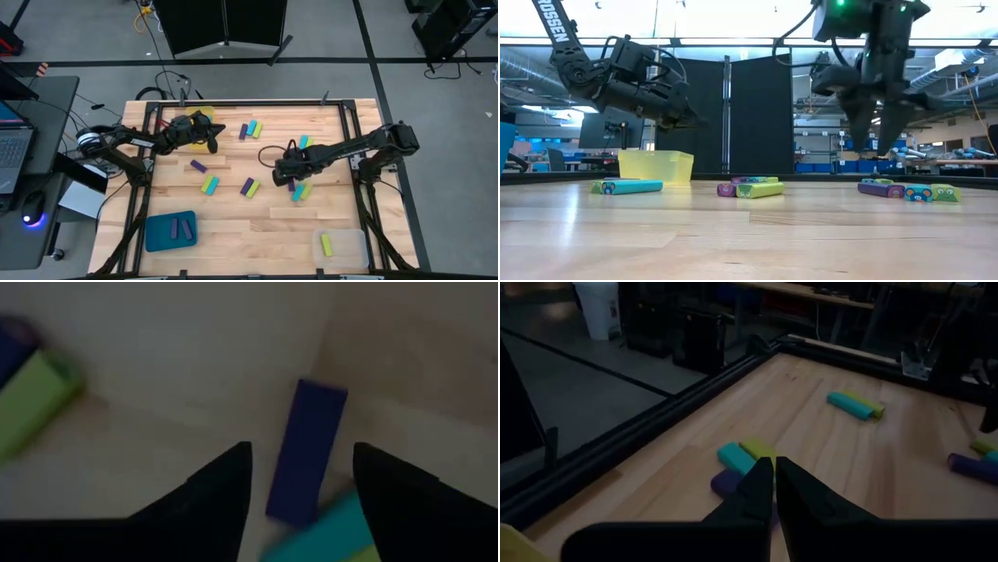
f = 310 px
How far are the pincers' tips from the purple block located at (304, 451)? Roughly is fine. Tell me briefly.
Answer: About 42 mm.
